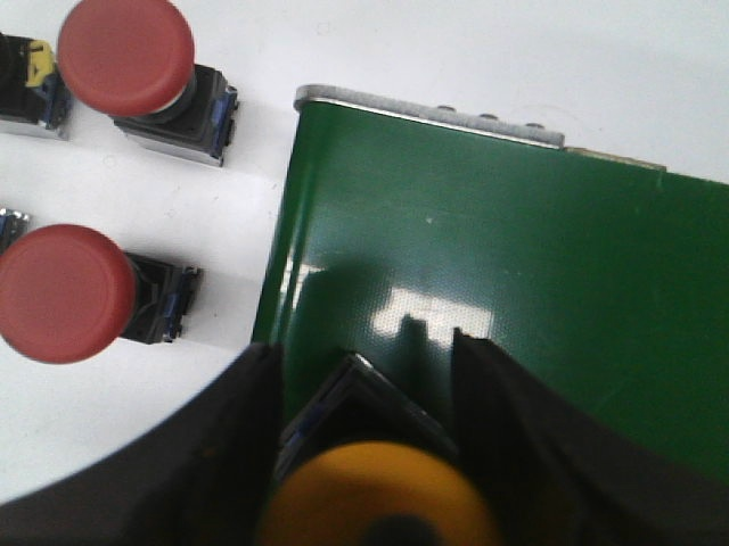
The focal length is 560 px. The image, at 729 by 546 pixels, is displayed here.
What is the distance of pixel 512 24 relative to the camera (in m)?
0.245

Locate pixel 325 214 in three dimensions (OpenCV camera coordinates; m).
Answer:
(-0.012, -0.010, 0.164)

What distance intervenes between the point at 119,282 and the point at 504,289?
0.355ft

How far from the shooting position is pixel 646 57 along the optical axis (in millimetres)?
247

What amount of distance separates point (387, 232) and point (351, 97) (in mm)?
41

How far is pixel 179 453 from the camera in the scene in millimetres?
76

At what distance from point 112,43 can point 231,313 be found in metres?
0.110

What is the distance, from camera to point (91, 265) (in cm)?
15.2

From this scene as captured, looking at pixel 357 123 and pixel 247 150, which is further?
pixel 247 150

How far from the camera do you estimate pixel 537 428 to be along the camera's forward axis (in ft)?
0.277

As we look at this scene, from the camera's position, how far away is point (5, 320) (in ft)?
0.497

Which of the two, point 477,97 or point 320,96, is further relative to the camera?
point 477,97

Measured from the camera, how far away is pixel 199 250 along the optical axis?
22.9 cm

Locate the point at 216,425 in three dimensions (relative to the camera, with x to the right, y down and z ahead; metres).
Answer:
(-0.022, 0.027, 0.084)

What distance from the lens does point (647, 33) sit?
24.8 cm

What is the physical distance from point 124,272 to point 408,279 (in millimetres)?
79

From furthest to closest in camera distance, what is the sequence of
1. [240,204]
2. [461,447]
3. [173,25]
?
1. [240,204]
2. [173,25]
3. [461,447]

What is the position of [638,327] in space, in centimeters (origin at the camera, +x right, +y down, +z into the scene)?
(8.0, 2.3, 16.4)

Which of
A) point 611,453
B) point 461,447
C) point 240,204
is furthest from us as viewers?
point 240,204

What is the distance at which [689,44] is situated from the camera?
248 mm

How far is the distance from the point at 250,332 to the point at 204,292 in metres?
0.025

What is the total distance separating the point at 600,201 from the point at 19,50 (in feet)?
0.653
